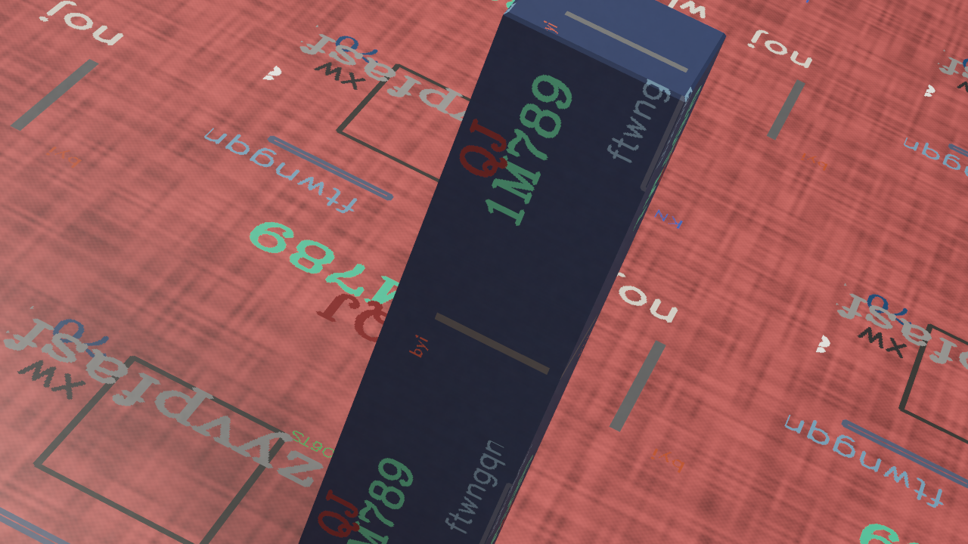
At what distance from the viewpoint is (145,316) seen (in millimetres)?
689

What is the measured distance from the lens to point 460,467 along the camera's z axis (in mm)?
566

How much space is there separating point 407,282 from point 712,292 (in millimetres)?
271

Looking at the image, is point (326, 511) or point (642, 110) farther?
point (326, 511)

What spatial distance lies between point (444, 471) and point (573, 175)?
93 millimetres

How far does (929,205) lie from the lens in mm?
895

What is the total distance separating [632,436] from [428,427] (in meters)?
0.168

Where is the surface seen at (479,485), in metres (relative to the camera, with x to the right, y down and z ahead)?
(-0.001, 0.053, 0.567)

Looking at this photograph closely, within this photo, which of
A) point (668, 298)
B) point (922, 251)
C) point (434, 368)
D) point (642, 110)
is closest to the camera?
point (642, 110)

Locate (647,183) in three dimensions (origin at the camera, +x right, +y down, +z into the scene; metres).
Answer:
(0.036, -0.020, 0.511)

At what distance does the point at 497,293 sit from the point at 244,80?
0.292m

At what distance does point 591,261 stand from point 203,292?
0.698 ft

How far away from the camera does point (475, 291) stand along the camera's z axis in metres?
0.540

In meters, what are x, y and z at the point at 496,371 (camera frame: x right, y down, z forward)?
(0.003, 0.024, 0.549)

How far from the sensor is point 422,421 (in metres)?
0.563

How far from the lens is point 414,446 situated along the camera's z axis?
568mm

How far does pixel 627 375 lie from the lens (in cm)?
74.4

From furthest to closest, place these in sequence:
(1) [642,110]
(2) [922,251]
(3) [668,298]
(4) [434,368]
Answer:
(2) [922,251] > (3) [668,298] > (4) [434,368] > (1) [642,110]

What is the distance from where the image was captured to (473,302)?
541mm

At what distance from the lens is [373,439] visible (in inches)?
22.48

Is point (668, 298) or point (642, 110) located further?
point (668, 298)

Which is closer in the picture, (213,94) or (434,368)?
(434,368)

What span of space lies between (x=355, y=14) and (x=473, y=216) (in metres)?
0.350
